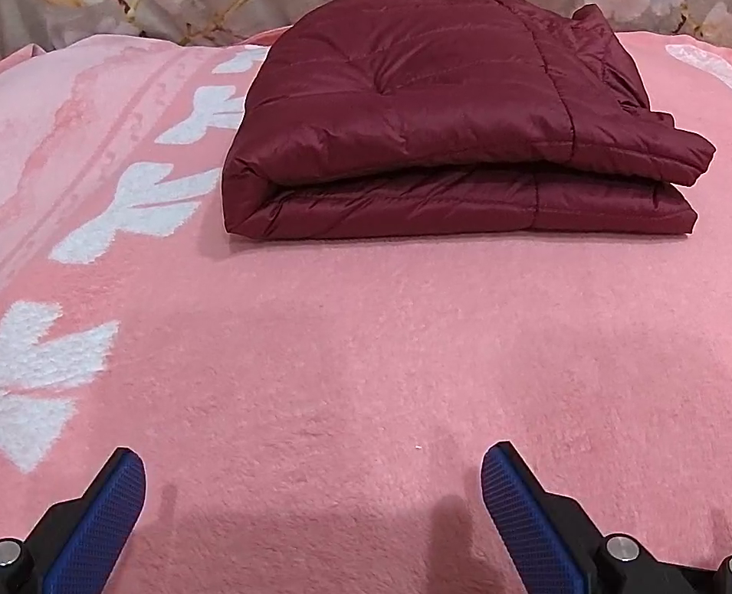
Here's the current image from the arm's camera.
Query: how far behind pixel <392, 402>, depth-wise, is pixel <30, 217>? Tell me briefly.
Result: 0.143 m behind.
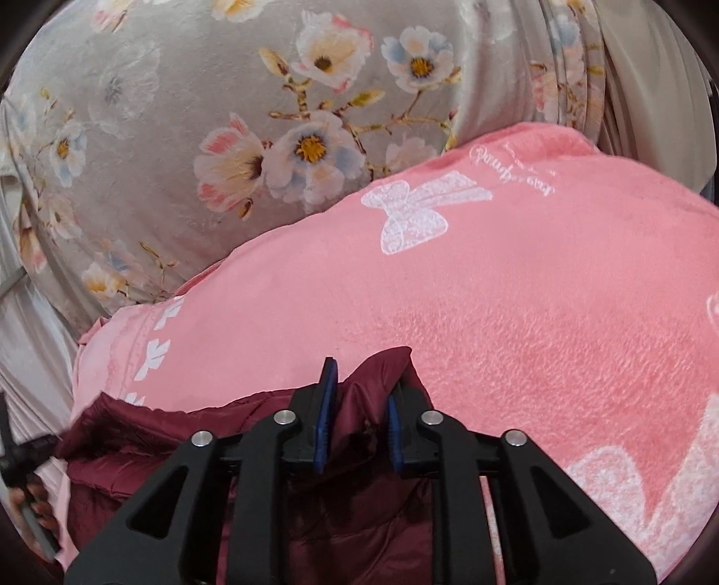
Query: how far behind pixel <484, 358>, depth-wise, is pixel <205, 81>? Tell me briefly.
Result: 0.147 m behind.
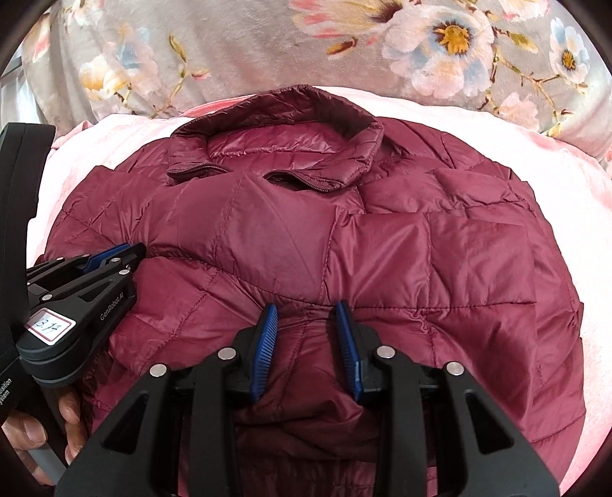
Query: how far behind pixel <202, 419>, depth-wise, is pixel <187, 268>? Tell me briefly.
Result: 0.084 m behind.
